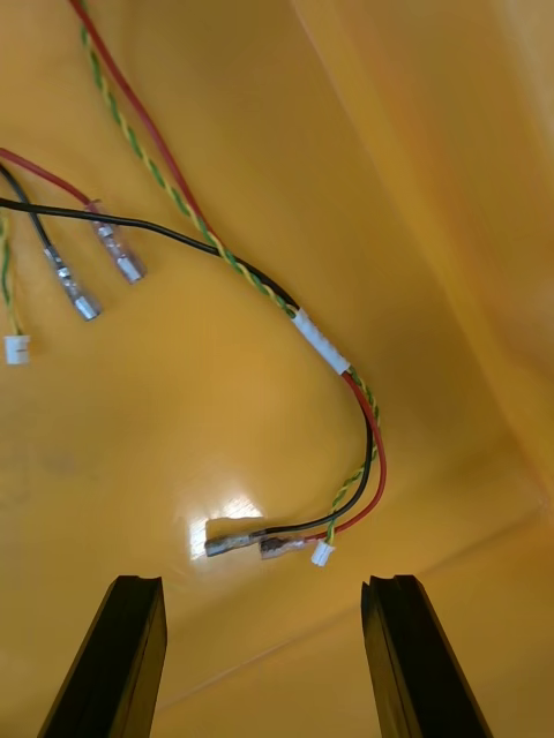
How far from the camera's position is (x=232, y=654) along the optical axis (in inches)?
7.75

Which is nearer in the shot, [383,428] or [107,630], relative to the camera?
[107,630]

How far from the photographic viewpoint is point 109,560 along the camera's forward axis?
0.557ft

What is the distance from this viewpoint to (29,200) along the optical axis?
0.117 metres

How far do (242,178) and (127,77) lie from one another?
36 mm

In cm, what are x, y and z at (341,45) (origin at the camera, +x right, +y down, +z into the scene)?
(1.8, -7.7, 10.8)

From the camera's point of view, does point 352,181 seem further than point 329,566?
No

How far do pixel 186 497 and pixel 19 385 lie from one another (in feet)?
0.216

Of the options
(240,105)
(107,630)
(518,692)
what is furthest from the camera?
(518,692)

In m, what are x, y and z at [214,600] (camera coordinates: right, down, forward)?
(-0.021, 0.093, 0.182)

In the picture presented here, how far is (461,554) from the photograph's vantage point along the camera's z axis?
0.182 metres

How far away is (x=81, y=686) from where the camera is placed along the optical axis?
7.4cm

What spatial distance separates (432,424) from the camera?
0.515ft

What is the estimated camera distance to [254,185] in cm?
12.1

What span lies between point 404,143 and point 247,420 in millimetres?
92

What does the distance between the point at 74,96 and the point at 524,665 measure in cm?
21.2

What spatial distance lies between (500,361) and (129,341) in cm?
11.4

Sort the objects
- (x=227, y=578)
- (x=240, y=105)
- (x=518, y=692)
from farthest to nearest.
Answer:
(x=227, y=578), (x=518, y=692), (x=240, y=105)

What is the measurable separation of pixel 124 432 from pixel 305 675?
12.9cm

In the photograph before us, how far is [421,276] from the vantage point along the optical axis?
135 mm

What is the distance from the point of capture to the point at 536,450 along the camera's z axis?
0.517ft

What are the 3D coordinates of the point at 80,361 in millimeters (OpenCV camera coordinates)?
(-56, -2, 137)
